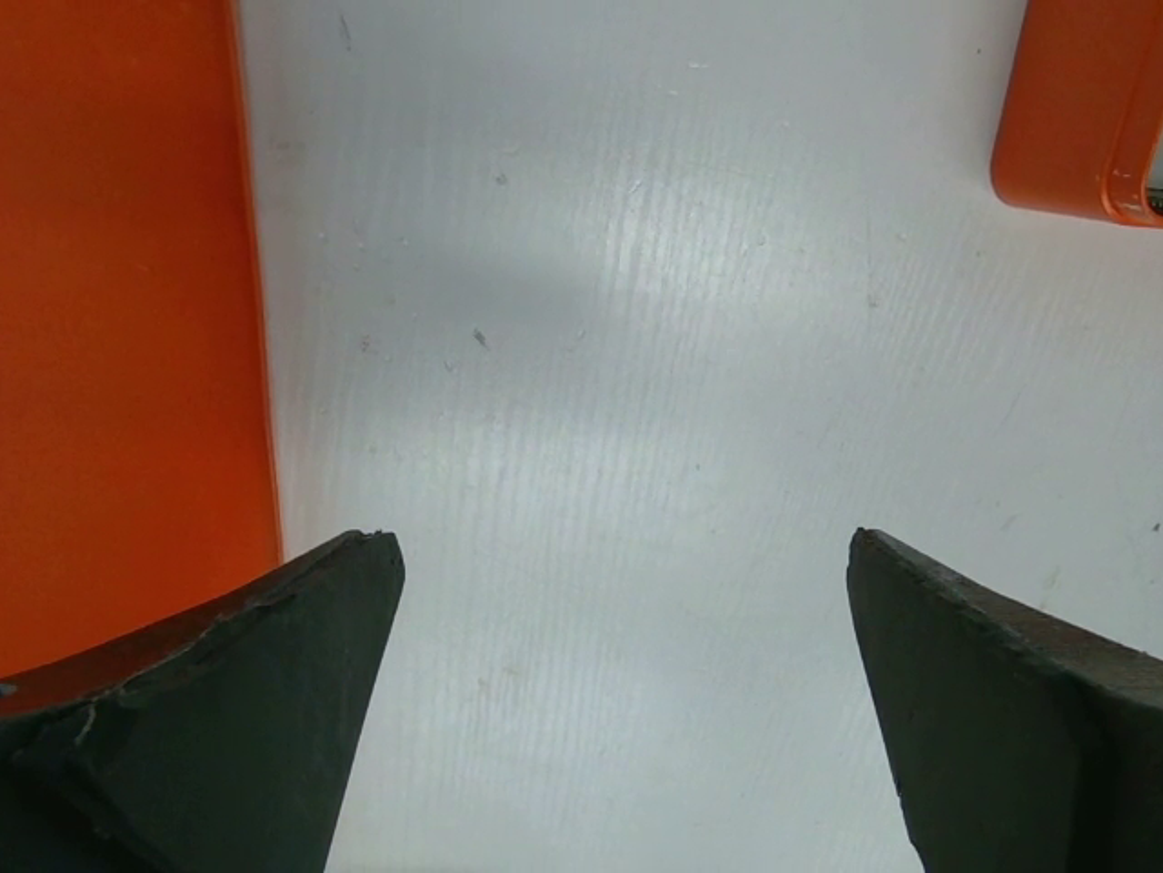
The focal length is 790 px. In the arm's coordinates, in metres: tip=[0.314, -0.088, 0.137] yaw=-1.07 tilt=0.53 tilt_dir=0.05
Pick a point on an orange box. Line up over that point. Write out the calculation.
Orange box: at (60, 486)
Where the gripper would land: (534, 365)
Error right in the image ≈ -0.143 m
Error up in the image ≈ -0.028 m
Image right, in the arm's axes = (cos(yaw), sin(yaw)) = (cos(-1.07), sin(-1.07)) = (0.480, -0.877)
Image up, in the arm's axes = (-sin(yaw), cos(yaw)) = (0.877, 0.480)
Move = error right × image right + error up × image up = -0.143 × (0.480, -0.877) + (-0.028) × (0.877, 0.480) = (-0.093, 0.112) m
Target = tip + move = (0.314, -0.088) + (-0.093, 0.112) = (0.221, 0.024) m
Distance to move = √((-0.093)² + 0.112²) = 0.146 m
Lined up before the move (within 0.02 m)? 0.146 ≥ 0.02, so no
